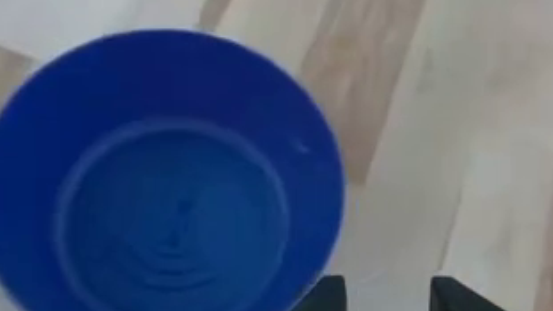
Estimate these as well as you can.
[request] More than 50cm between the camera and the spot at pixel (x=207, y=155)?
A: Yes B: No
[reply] B
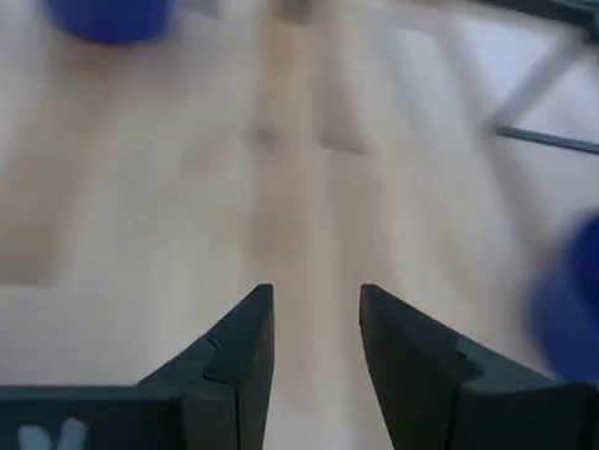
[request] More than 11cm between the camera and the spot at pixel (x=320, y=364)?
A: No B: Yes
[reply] B
